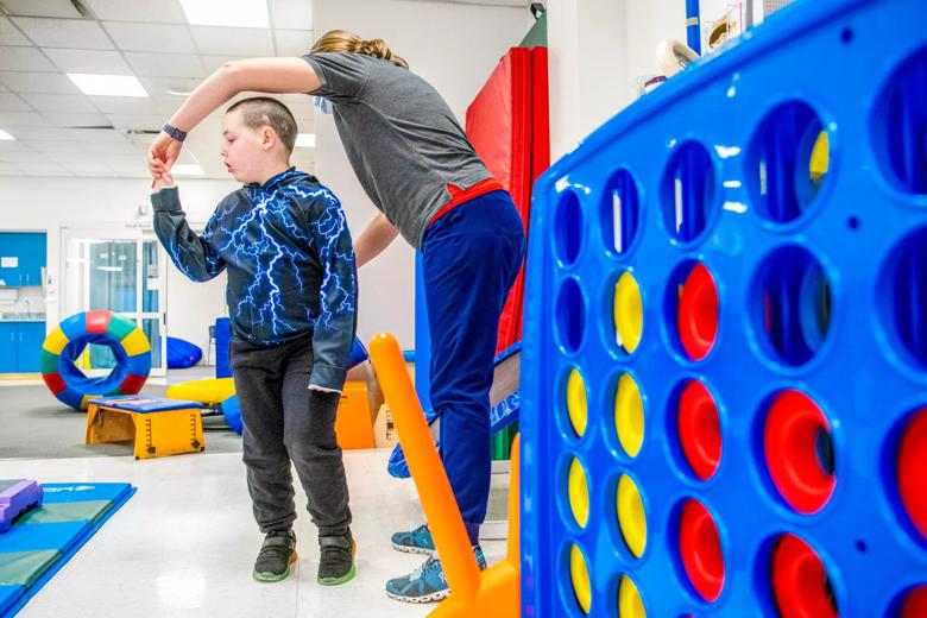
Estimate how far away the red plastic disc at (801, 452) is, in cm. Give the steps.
Opposite edges: (791, 389), (803, 514)
Physical size: about 5.6 cm
Size in the image = sqrt((803 - 791)^2 + (514 - 389)^2) = 126 px
Focal length: about 700 px
Depth = focal length * physical size / size in the image = 700 * 5.6 / 126 = 31.1 cm
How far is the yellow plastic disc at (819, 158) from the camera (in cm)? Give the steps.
Opposite edges: (822, 130), (816, 186)
Physical size: about 3.1 cm
Size in the image = sqrt((822 - 816)^2 + (186 - 130)^2) = 56 px
Depth = focal length * physical size / size in the image = 700 * 3.1 / 56 = 38.8 cm
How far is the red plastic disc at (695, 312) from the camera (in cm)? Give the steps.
Opposite edges: (699, 263), (695, 361)
Physical size: about 5.2 cm
Size in the image = sqrt((699 - 695)^2 + (361 - 263)^2) = 98 px
Depth = focal length * physical size / size in the image = 700 * 5.2 / 98 = 37.1 cm
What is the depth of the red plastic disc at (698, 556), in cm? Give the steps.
Opposite edges: (691, 499), (709, 602)
Physical size: about 5.7 cm
Size in the image = sqrt((709 - 691)^2 + (602 - 499)^2) = 105 px
Depth = focal length * physical size / size in the image = 700 * 5.7 / 105 = 38.0 cm
